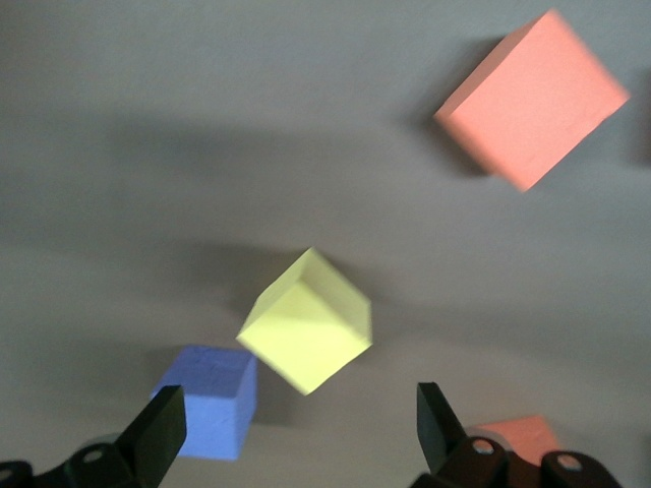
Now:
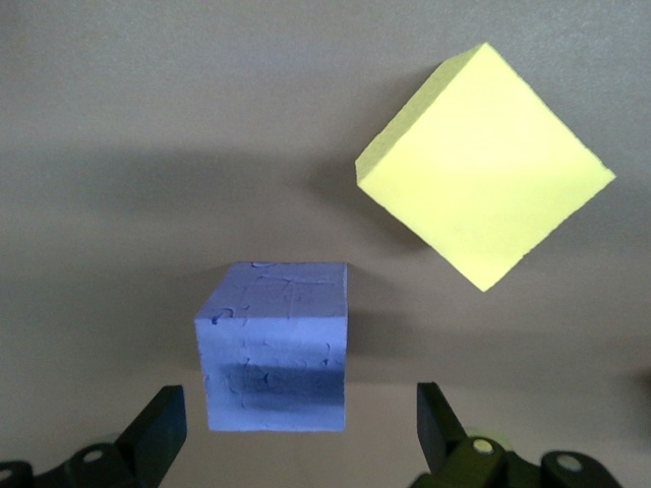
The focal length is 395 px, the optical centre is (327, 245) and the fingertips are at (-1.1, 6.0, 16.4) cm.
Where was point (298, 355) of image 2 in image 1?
[207, 421]
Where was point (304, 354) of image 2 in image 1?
[211, 421]
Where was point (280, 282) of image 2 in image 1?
[208, 366]
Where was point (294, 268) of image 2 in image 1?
[220, 355]
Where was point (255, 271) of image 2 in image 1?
[195, 356]
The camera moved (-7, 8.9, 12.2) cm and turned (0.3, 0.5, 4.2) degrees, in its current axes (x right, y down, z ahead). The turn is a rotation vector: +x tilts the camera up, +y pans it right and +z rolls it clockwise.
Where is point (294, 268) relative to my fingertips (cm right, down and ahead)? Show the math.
Match in image 1: (220, 355)
Lens distortion: small
With the camera's turn undone = (220, 355) rotated by (-0.3, -0.5, -4.2) degrees = (225, 365)
Parallax in y = 365 − 268 = 97 px
Pixels from centre = 365 − 245 = 120 px
Depth = (focal length × move down − pixels from centre × move ahead) ÷ parallax = (395 × 8.9 − 120 × 12.2) ÷ 97 = (3515.5 − 1464) ÷ 97 = 2051.5 ÷ 97 = 21.1 cm
Right of the camera = (x − centre x) × depth ÷ focal length = (294 − 327) × 21.1 ÷ 395 = -1.8 cm
Down from the camera = (y − centre y) × depth ÷ focal length = (268 − 245) × 21.1 ÷ 395 = 1.2 cm
Offset = (right, down, depth) − fingertips = (-1.8, 1.2, 21.1) − (-1.1, 6.0, 16.4) = (-0.7, -4.8, 4.7) cm
Between the fingers? no
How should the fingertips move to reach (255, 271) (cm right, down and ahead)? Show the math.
Match in image 1: (195, 356)
Lens distortion: small
With the camera's turn undone = (195, 356) rotated by (-0.3, -0.5, -4.2) degrees = (200, 368)
Parallax in y = 368 − 271 = 97 px
Pixels from centre = 368 − 245 = 123 px
Depth = (focal length × move down − pixels from centre × move ahead) ÷ parallax = (395 × 8.9 − 123 × 12.2) ÷ 97 = (3515.5 − 1500.6) ÷ 97 = 2014.9 ÷ 97 = 20.8 cm
Right of the camera = (x − centre x) × depth ÷ focal length = (255 − 327) × 20.8 ÷ 395 = -3.8 cm
Down from the camera = (y − centre y) × depth ÷ focal length = (271 − 245) × 20.8 ÷ 395 = 1.4 cm
Offset = (right, down, depth) − fingertips = (-3.8, 1.4, 20.8) − (-1.1, 6.0, 16.4) = (-2.7, -4.6, 4.4) cm
Between the fingers? no
